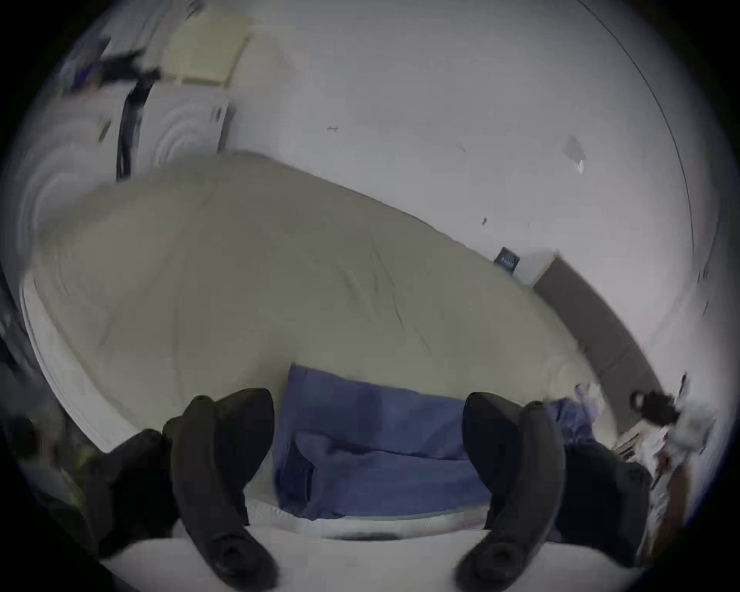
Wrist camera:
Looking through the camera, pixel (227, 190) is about 43.9 centimetres away.
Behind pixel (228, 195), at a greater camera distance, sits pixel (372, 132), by 47.8 centimetres.
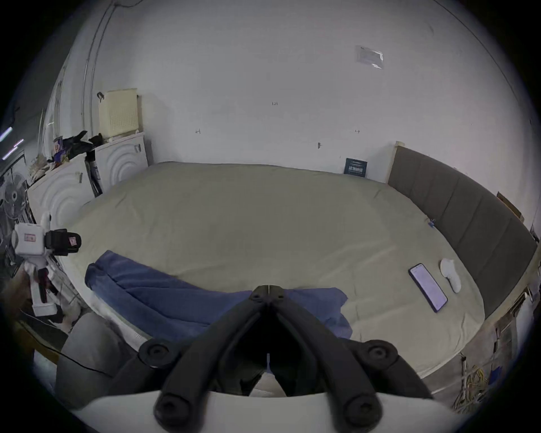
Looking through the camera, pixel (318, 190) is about 76.3 centimetres away.
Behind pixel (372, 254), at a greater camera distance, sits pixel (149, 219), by 9.2 centimetres.
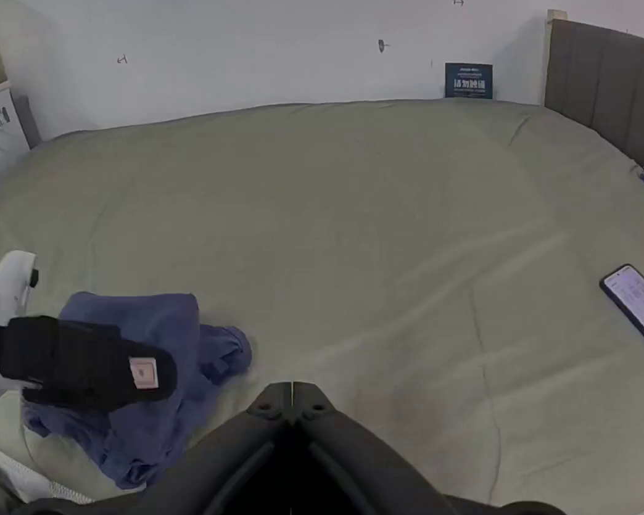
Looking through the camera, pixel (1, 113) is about 98.5 centimetres away.
